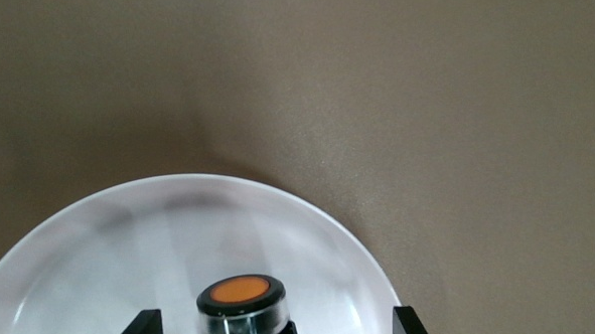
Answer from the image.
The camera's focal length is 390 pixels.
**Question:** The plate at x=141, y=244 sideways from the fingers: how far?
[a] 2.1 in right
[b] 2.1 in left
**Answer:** b

